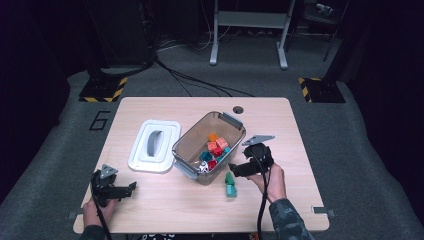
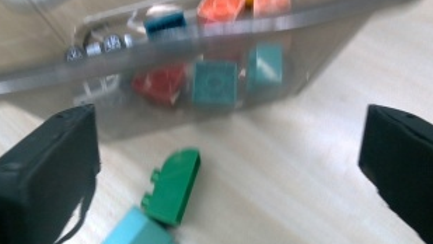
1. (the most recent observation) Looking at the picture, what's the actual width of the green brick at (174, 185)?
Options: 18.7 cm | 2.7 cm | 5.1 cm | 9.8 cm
2.7 cm
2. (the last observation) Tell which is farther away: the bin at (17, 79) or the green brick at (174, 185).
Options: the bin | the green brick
the green brick
